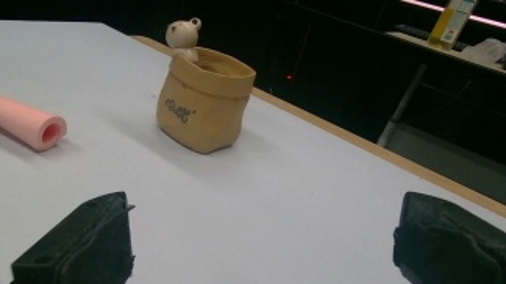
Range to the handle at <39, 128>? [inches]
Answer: approx. 9.7 inches
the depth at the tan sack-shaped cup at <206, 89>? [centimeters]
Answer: approx. 28.4 centimeters
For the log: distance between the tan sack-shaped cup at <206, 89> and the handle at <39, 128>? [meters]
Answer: approx. 0.130 meters
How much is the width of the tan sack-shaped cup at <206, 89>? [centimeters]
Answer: approx. 7.6 centimeters
